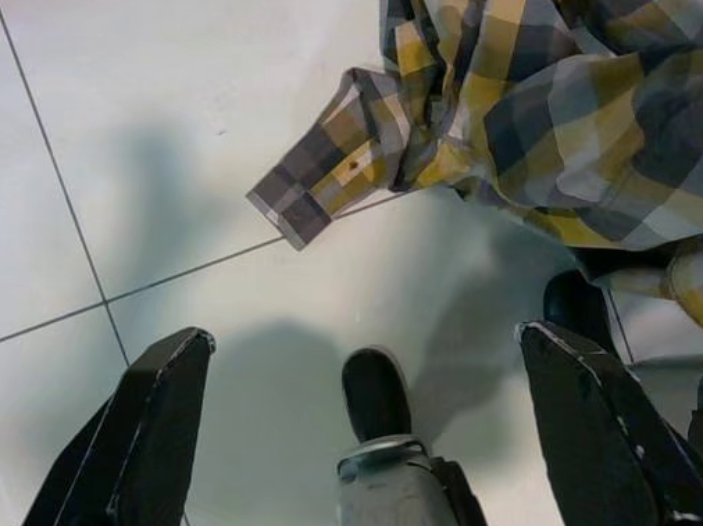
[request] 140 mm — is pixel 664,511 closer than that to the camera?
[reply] yes
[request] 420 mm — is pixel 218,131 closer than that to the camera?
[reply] no
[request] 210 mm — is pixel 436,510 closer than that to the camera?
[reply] no
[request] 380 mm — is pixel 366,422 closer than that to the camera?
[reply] no
